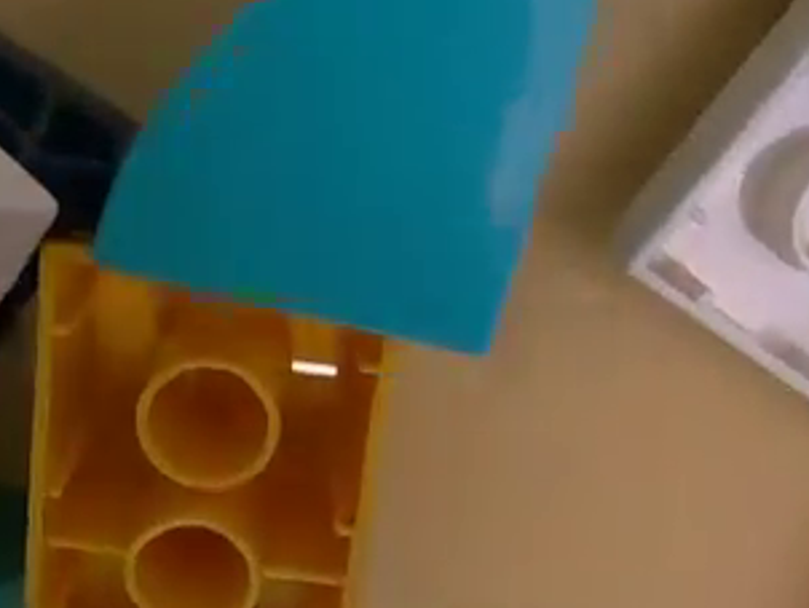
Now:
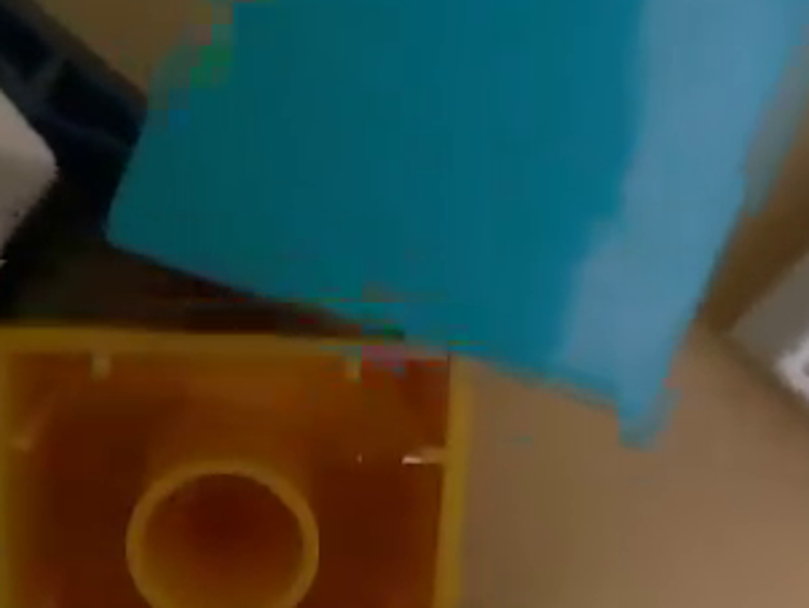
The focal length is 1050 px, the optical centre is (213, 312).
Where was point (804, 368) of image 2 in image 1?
[649, 266]
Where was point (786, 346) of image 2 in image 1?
[634, 252]
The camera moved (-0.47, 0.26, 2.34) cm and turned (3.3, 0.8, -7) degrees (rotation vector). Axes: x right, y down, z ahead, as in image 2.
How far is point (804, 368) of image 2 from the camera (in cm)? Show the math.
In image 1: (649, 266)
Lens distortion: small
Without the rotation = (649, 266) rotated by (-3.3, -0.8, 7) degrees = (631, 379)
Disparity in x = 631 - 804 = -173 px
Pixels from centre = 631 - 213 = 418 px
Depth = (focal length * move right - pixels from centre * move ahead) / disparity = (1050 * (-0.47) - 418 * 2.34) / (-173) = (-493.5 - 978.12) / (-173) = -1471.62 / (-173) = 8.5 cm
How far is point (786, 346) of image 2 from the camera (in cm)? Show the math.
In image 1: (634, 252)
Lens distortion: small
Without the rotation = (634, 252) rotated by (-3.3, -0.8, 7) degrees = (617, 363)
Disparity in x = 617 - 786 = -169 px
Pixels from centre = 617 - 213 = 404 px
Depth = (focal length * move right - pixels from centre * move ahead) / disparity = (1050 * (-0.47) - 404 * 2.34) / (-169) = (-493.5 - 945.36) / (-169) = -1438.86 / (-169) = 8.5 cm
